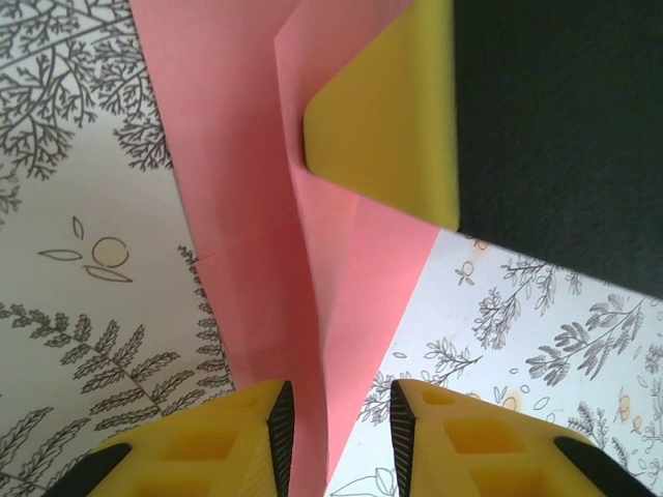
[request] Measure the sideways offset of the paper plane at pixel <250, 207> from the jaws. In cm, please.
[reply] Best guess: 2.5cm left.
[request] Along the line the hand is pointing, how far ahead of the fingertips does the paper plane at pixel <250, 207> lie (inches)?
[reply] 1.3in from the fingertips.
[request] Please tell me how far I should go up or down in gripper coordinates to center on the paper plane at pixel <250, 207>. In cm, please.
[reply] It's 3.5cm up.
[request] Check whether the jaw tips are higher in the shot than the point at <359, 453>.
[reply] Yes.
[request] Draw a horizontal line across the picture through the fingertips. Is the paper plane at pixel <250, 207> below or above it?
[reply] The paper plane at pixel <250, 207> appears above the fingertips in the picture.
